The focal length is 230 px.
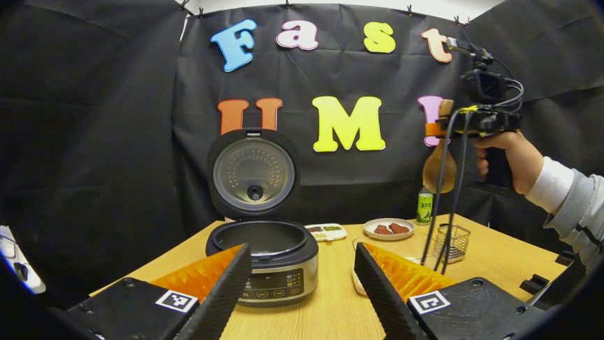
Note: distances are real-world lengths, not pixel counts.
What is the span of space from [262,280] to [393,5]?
170.3 centimetres

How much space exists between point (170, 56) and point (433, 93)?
138.0cm

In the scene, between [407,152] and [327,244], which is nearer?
[327,244]

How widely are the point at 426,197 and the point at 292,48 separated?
0.990 meters

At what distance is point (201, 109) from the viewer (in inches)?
38.15

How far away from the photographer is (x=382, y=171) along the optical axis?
975mm

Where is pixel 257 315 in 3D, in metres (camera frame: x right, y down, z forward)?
(-0.087, 0.319, 0.338)

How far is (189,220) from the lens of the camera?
988mm

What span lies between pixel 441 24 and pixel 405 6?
0.296m

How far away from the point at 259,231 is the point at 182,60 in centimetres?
107.9

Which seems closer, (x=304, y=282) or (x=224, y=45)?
(x=304, y=282)

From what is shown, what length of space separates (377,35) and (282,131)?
782 mm

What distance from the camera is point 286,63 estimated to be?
0.970 metres

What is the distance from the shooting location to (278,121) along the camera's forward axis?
0.981 metres

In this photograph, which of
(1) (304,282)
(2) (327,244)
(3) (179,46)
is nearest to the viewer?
(1) (304,282)

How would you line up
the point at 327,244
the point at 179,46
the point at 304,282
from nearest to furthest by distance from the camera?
1. the point at 304,282
2. the point at 327,244
3. the point at 179,46

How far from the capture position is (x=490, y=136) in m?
0.228

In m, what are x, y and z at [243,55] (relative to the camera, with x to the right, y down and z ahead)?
(-0.311, -0.651, 0.975)

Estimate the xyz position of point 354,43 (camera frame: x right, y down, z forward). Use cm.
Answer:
(26.5, -72.8, 94.6)

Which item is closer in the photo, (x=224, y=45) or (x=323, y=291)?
(x=323, y=291)

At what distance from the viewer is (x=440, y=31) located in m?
0.896

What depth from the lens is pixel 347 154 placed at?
98.5cm

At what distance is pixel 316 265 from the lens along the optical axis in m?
0.382
